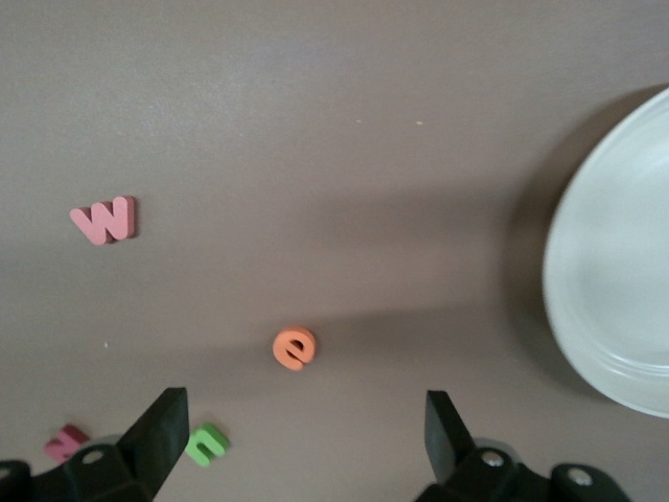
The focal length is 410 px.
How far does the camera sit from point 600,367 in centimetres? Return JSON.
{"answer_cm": 24.1}
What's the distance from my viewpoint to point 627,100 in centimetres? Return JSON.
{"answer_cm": 21.7}
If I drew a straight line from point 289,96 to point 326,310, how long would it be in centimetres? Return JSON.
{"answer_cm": 12.7}
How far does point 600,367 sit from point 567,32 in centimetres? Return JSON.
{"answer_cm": 19.1}
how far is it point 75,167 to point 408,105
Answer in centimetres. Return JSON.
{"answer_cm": 19.5}
